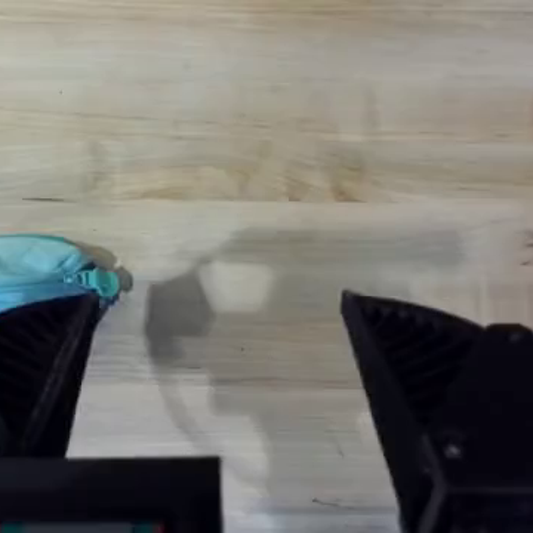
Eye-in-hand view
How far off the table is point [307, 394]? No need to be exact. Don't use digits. zero inches
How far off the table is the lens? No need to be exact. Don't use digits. sixteen inches
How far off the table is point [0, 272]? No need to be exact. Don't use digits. two inches
